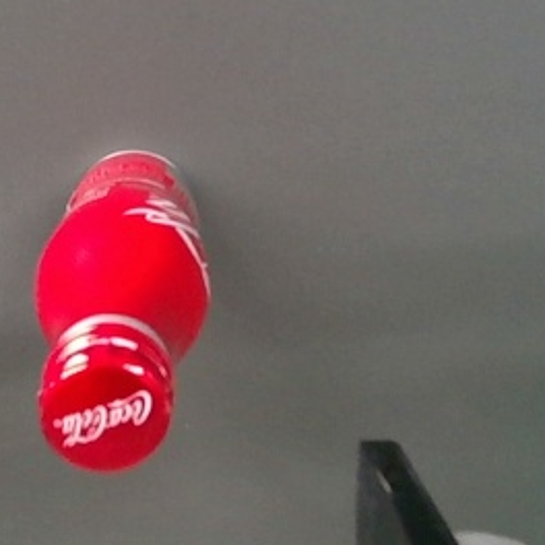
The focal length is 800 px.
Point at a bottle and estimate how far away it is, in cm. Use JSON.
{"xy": [120, 275], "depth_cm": 21.2}
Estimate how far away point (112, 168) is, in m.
0.311
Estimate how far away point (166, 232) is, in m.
0.233
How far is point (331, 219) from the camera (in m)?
0.348
